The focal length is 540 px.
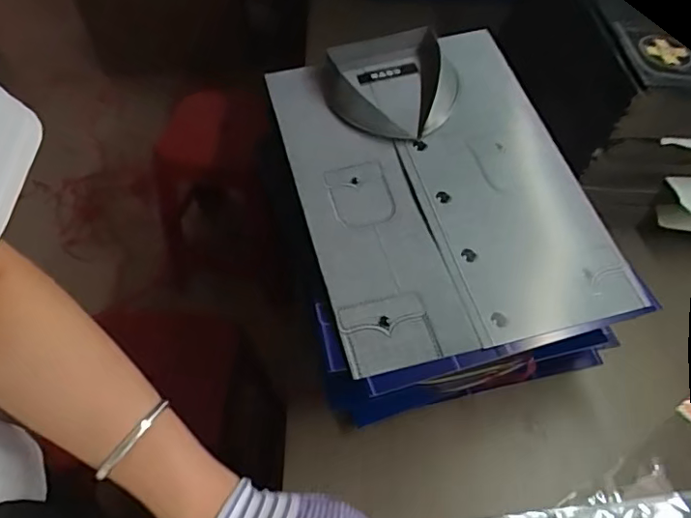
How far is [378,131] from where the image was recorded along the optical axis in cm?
58.9

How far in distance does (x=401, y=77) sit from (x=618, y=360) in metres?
0.399

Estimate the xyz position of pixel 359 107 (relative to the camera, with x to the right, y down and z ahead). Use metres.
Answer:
(0.016, -0.166, 0.591)

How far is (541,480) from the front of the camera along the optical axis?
50.6 cm

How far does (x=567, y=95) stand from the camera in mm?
828

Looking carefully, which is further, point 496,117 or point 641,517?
point 496,117

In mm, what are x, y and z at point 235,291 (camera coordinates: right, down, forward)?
(-314, 92, 1533)

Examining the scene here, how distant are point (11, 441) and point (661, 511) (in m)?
0.544

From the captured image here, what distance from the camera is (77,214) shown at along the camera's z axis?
1.685 metres

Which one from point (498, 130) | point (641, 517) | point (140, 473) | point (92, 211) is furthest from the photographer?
point (92, 211)

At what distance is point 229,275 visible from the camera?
151.5 cm

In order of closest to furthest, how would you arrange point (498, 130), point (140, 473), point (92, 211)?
point (140, 473) → point (498, 130) → point (92, 211)

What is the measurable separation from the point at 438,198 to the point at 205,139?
90.9 centimetres

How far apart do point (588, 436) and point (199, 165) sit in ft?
3.547

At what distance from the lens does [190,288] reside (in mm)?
1547

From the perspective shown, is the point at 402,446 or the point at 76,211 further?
the point at 76,211

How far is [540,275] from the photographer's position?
506mm

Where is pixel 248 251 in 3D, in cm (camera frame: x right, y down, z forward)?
(-26.2, -2.0, 146.3)

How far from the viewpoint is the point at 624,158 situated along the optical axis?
60.6cm

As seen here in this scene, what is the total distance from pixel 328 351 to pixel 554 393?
10.03 inches

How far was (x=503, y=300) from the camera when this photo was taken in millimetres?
487

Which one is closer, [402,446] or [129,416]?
[129,416]

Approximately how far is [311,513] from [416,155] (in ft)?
1.226
